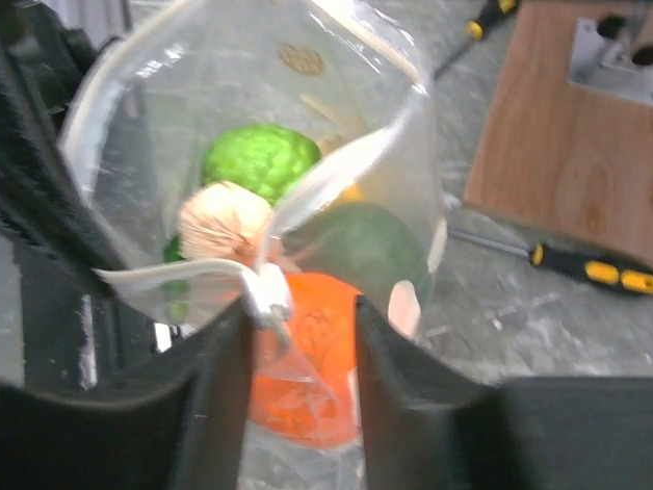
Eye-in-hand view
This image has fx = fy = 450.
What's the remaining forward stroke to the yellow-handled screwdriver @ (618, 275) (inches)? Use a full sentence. The forward distance from the fingertips along the gripper's axis to the yellow-handled screwdriver @ (618, 275) is 5.3 in.
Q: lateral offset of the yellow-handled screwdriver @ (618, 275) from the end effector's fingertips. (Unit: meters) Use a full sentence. The side offset from the fingertips to the yellow-handled screwdriver @ (618, 275) works out to 0.245 m to the right.
